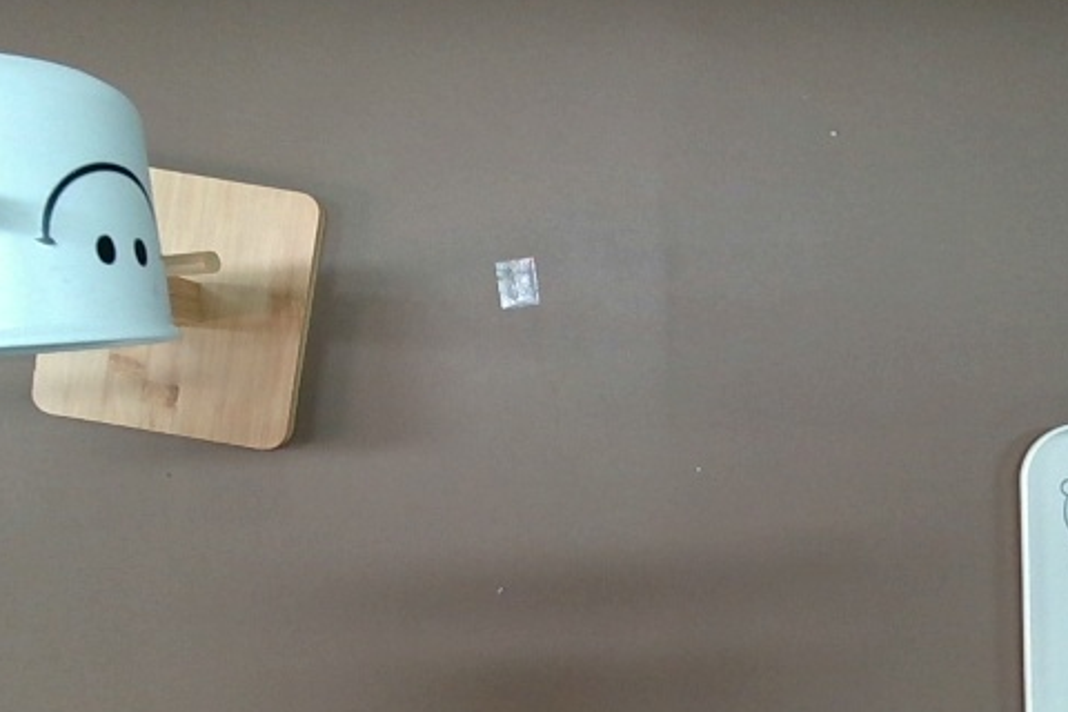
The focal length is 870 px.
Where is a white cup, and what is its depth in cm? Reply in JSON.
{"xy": [12, 228], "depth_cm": 25.7}
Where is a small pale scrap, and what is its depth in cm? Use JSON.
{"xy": [517, 277], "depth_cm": 53.9}
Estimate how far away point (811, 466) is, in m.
0.543
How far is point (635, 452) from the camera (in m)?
0.544
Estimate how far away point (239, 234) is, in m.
0.528
